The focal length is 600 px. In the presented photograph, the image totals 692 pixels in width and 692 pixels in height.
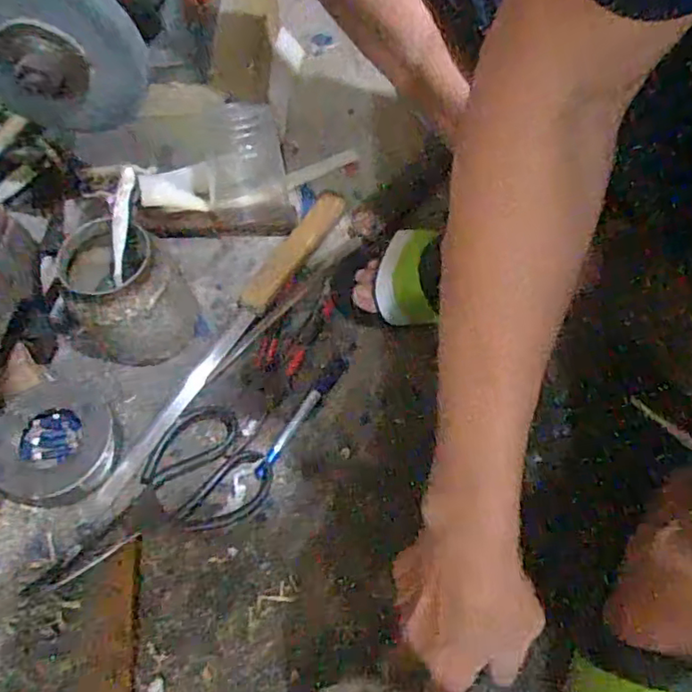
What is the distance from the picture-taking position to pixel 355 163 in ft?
2.28

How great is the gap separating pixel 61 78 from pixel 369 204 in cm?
31.6

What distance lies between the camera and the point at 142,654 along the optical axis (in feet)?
1.55

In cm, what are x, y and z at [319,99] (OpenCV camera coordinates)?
(-3.3, -30.7, 74.9)

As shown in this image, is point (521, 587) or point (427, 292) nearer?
point (521, 587)

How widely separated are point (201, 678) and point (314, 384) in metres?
0.26

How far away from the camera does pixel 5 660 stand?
479 millimetres

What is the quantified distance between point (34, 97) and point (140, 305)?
0.20 m

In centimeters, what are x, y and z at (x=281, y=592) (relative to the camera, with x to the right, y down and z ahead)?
(-5.3, 20.1, 49.0)

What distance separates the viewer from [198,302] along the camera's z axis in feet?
2.07

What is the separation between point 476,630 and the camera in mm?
337

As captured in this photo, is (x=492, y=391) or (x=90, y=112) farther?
(x=90, y=112)

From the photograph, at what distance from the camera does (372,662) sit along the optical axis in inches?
17.83

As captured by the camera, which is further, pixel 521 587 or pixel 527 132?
pixel 521 587

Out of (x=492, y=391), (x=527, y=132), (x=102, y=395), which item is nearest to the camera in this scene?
(x=527, y=132)

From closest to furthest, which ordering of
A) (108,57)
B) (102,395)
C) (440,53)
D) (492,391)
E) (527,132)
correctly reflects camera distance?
(527,132) → (492,391) → (440,53) → (108,57) → (102,395)

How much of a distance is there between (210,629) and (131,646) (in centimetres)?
6.2

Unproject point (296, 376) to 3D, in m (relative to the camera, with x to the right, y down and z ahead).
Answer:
(-0.047, 0.029, 0.574)

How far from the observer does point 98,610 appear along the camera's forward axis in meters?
0.49

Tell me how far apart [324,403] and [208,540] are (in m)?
0.16

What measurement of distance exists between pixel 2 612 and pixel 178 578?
0.15 meters

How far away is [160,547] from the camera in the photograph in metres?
0.50

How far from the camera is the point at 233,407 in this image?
559 millimetres
